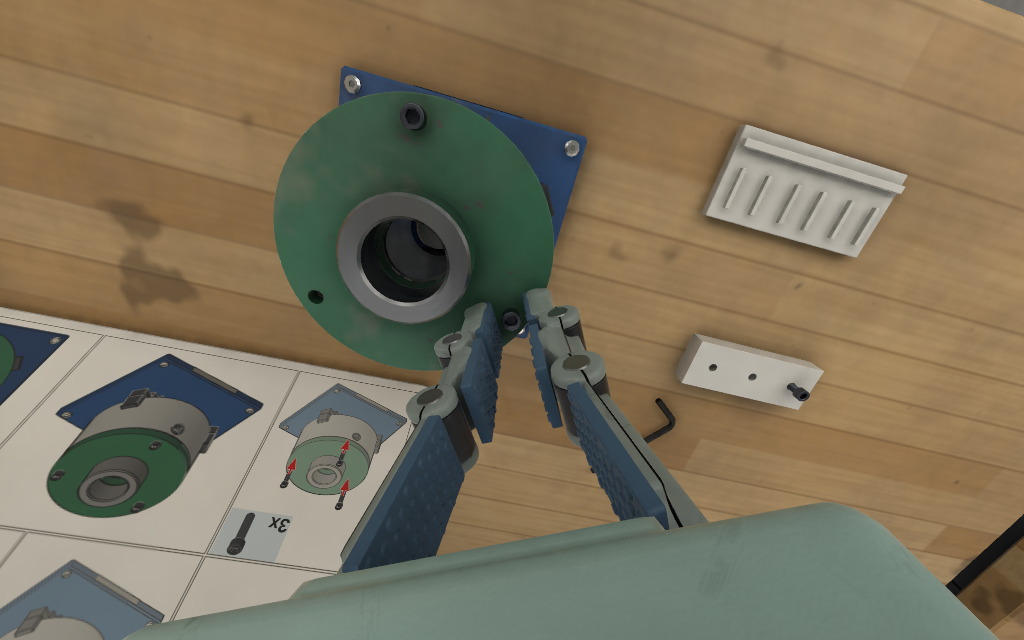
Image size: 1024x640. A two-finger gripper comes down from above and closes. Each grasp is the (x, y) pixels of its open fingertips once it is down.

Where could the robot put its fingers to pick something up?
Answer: [[726, 398], [761, 336]]

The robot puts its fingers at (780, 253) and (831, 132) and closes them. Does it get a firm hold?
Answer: Yes

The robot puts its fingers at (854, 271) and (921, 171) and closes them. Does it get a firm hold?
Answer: No

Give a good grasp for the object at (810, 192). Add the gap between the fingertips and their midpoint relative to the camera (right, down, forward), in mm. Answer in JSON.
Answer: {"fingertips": [[770, 249], [832, 132]], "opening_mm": 82, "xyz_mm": [205, -89, 269]}

